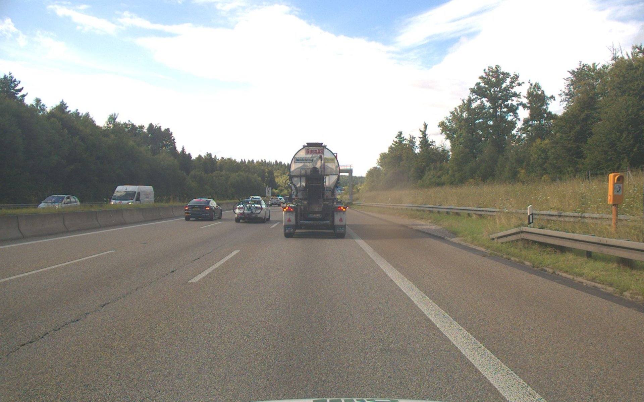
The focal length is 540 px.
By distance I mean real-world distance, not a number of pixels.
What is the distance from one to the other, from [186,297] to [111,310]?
1170mm

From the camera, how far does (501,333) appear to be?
6.28m

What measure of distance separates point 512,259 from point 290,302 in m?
7.93

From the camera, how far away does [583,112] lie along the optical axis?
7383 centimetres

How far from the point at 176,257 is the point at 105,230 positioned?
11940 millimetres

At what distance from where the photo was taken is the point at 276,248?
1667 centimetres

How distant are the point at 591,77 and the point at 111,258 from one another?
74096 mm

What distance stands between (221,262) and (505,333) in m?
8.09

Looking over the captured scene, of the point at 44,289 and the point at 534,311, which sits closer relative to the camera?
the point at 534,311

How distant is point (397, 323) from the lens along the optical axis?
6.77 metres

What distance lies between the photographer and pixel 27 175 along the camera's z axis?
58.6m

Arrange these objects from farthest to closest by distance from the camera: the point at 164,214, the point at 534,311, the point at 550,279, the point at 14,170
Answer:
the point at 14,170 → the point at 164,214 → the point at 550,279 → the point at 534,311

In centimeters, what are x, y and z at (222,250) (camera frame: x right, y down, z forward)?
(-306, 147, 1584)

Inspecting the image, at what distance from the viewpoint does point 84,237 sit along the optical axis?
2076 centimetres

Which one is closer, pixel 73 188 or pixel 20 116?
pixel 20 116

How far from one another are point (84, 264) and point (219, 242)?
644 centimetres

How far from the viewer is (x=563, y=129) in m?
74.9

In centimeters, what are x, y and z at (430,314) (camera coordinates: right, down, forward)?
(137, 148, 716)

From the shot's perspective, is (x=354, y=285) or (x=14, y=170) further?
(x=14, y=170)

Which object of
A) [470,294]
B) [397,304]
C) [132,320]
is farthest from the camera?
[470,294]

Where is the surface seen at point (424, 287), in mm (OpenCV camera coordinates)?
(1682, 1489, 9363)

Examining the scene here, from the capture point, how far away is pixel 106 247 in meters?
16.4

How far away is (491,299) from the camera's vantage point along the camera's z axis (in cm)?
824
